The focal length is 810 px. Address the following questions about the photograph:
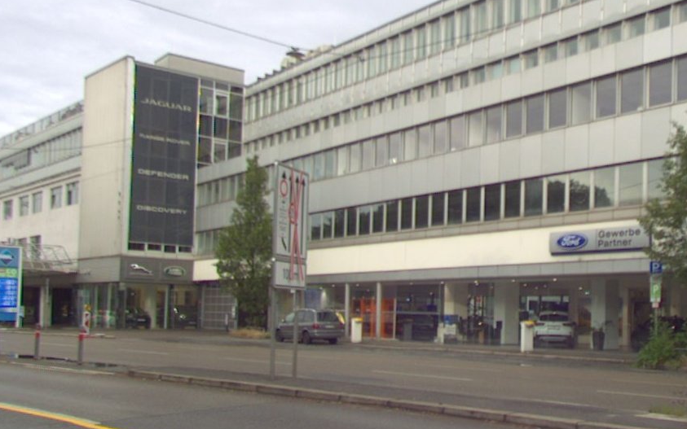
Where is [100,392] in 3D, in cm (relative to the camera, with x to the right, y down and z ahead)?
(-404, 292, 1396)

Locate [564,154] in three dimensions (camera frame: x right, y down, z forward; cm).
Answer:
(897, -239, 3245)

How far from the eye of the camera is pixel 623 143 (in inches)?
1183

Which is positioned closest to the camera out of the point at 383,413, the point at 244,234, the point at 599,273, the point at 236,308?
the point at 383,413

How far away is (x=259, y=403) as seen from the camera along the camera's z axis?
1205 cm

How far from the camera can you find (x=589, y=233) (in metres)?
30.9

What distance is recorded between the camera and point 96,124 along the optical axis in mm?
64525

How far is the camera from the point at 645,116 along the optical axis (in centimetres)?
2944

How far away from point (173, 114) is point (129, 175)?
571cm

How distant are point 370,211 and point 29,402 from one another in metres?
35.6

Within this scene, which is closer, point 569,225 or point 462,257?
point 569,225

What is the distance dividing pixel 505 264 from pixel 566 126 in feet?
26.9

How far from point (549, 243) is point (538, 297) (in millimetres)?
24006

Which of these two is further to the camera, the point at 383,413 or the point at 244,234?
the point at 244,234

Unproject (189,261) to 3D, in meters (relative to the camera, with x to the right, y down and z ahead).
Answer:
(-11.32, 3.49, 62.14)

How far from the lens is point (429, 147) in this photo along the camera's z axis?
142 ft

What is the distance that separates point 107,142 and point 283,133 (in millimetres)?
13262

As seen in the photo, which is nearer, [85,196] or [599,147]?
[599,147]

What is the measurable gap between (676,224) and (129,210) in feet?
146

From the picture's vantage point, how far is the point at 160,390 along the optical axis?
1414cm

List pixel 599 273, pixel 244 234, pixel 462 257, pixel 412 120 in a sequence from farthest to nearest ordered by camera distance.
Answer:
1. pixel 244 234
2. pixel 412 120
3. pixel 462 257
4. pixel 599 273

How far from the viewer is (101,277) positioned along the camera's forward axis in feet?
201

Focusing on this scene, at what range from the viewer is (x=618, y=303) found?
115ft
